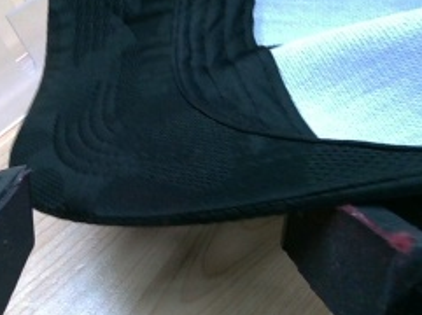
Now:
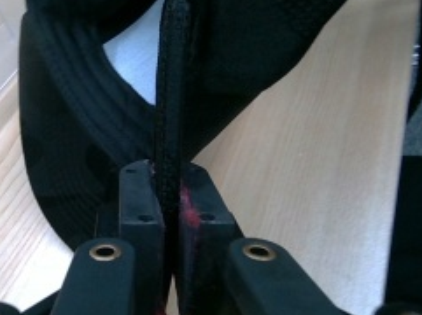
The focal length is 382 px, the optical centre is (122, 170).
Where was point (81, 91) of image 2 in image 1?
moved
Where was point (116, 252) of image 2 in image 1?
on the gripper
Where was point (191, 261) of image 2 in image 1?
on the gripper
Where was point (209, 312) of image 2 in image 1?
on the gripper
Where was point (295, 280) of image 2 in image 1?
on the gripper
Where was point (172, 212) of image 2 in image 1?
moved
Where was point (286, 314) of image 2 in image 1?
on the gripper
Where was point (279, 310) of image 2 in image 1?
on the gripper
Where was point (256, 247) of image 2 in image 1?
on the gripper
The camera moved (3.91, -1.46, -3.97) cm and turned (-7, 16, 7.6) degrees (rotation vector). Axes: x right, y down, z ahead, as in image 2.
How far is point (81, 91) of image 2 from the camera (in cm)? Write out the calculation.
Match in image 1: it moved, so can't triangulate
Estimated depth ≈ 16.8 cm
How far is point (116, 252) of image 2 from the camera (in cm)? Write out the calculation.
Match in image 1: it moves with the camera, so can't triangulate
Estimated depth ≈ 7.2 cm
